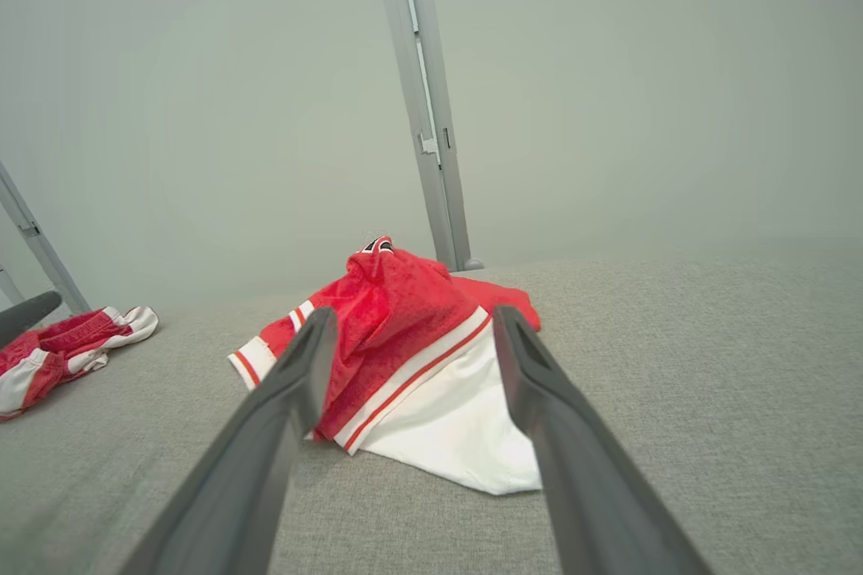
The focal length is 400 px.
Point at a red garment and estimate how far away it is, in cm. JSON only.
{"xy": [412, 316], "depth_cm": 25.7}
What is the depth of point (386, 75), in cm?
67.9
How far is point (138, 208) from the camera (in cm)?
89.4
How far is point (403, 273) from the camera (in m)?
0.27
